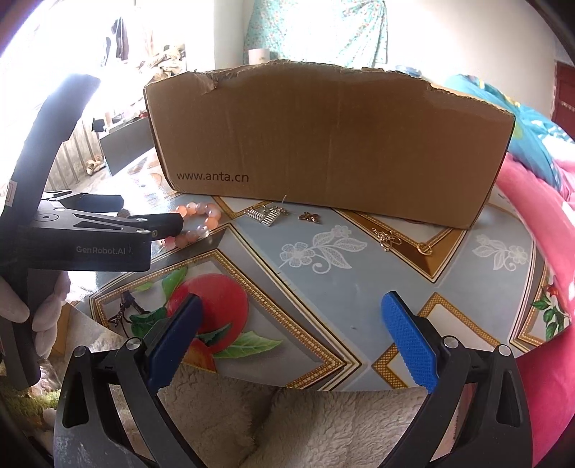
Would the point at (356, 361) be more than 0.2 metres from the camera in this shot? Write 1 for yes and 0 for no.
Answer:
0
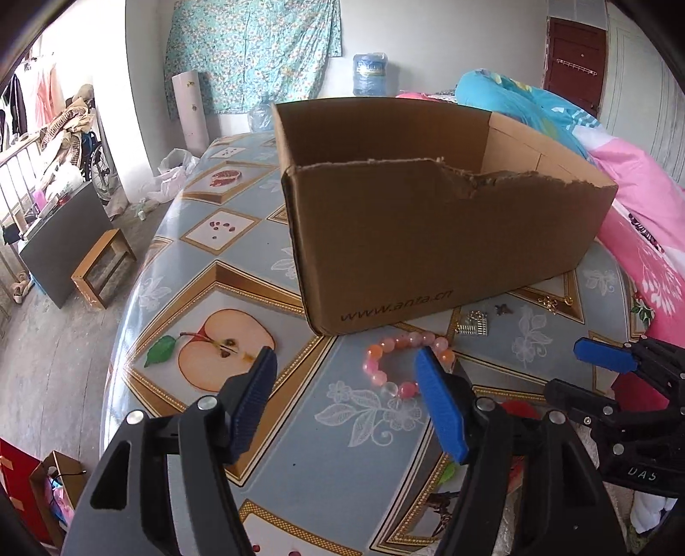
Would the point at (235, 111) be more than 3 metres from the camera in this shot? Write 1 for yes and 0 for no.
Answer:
0
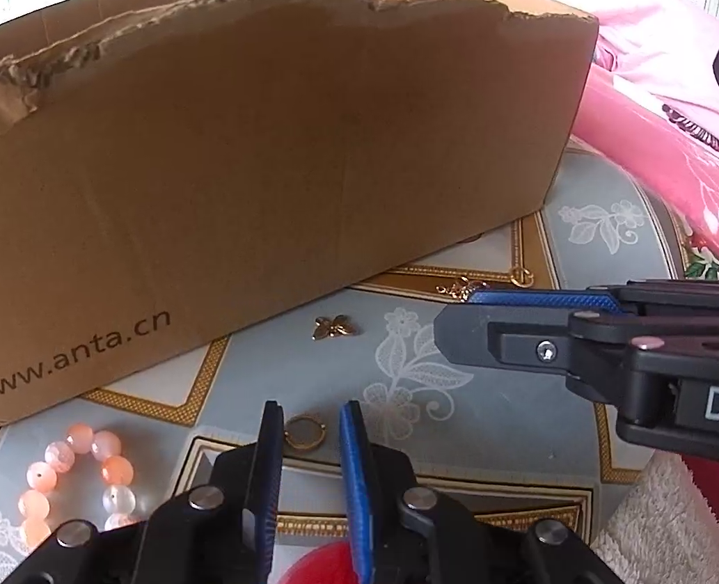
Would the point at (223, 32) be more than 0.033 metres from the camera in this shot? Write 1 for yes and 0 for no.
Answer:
1
